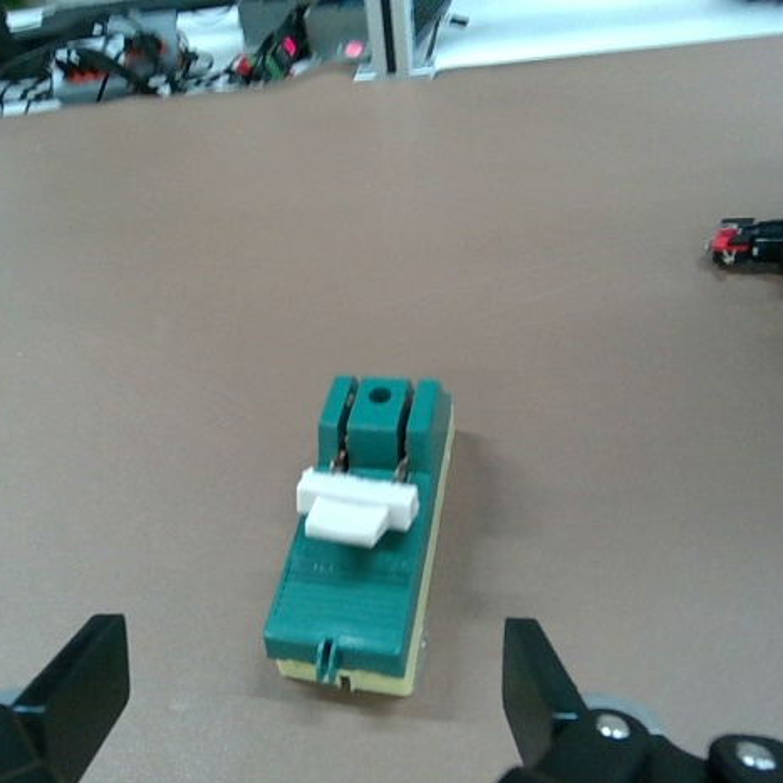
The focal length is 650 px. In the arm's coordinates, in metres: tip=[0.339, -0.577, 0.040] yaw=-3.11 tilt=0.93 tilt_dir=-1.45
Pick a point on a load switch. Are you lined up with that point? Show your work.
Load switch: at (361, 534)
Where the gripper would land, going straight down: (345, 735)
Gap right in the picture ≈ 0.012 m
Gap up in the picture ≈ 0.039 m
Picture right, in the arm's axes = (cos(yaw), sin(yaw)) = (cos(-3.11), sin(-3.11)) = (-1.000, -0.032)
Picture up, in the arm's axes = (-sin(yaw), cos(yaw)) = (0.032, -1.000)
Move = gap right · picture right + gap up · picture up = 0.012 · (-1.000, -0.032) + 0.039 · (0.032, -1.000) = (-0.011, -0.039) m
New position = tip + move = (0.339, -0.577) + (-0.011, -0.039) = (0.328, -0.616) m
Length of the move = √((-0.011)² + (-0.039)²) = 0.041 m
Lined up (within 0.02 m)? 0.041 ≥ 0.02, so no
